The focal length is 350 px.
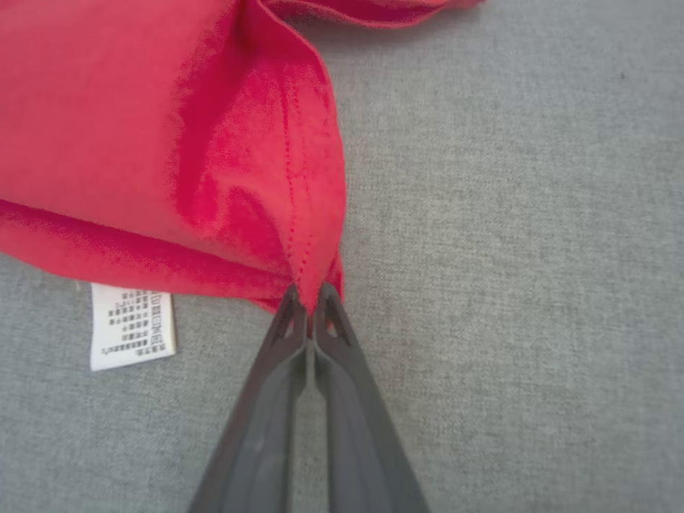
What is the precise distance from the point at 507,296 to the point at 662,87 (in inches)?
4.36

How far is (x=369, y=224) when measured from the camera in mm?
111

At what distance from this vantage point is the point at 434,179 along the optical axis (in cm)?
11.6

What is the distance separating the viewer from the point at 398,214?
11.2 centimetres

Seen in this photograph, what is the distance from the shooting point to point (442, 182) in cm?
11.6

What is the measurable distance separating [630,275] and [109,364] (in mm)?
157

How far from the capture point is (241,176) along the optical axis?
105mm

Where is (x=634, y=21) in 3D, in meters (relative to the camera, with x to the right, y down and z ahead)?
(0.125, -0.100, 0.148)

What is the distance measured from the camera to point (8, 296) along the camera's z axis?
0.337ft

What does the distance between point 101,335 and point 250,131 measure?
0.256 feet

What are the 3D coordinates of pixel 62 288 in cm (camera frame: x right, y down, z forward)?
(-8.8, 1.0, 10.4)

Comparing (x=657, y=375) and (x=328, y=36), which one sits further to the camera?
(x=328, y=36)

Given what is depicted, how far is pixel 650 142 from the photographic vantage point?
12.4 centimetres

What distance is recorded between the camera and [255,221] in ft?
0.33

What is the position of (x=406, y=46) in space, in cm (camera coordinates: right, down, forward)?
(2.5, -8.1, 13.5)

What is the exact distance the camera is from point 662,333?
0.10 meters

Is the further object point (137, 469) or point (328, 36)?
point (328, 36)

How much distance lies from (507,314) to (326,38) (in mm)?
120

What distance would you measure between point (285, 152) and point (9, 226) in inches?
3.70

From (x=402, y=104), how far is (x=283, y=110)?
0.04 meters
